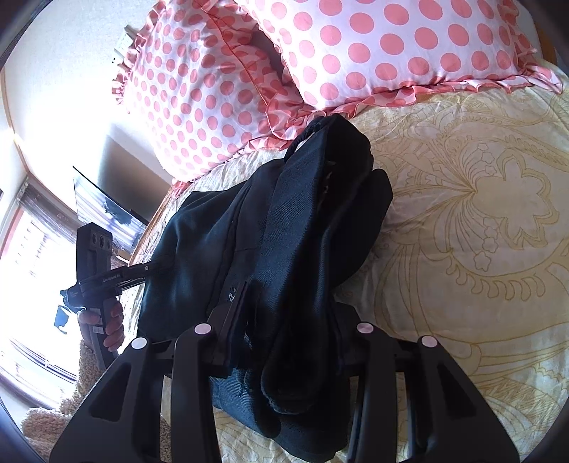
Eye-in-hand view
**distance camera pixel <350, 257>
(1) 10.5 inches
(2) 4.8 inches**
2

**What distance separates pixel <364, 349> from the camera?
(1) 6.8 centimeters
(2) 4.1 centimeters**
1

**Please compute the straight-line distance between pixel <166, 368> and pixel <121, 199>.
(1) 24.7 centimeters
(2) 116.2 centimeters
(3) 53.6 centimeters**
2

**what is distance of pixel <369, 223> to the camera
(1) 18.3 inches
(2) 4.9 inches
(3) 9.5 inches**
2

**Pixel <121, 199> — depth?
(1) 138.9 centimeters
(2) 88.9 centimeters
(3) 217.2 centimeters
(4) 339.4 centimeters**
2

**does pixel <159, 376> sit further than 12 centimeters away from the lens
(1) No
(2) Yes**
1

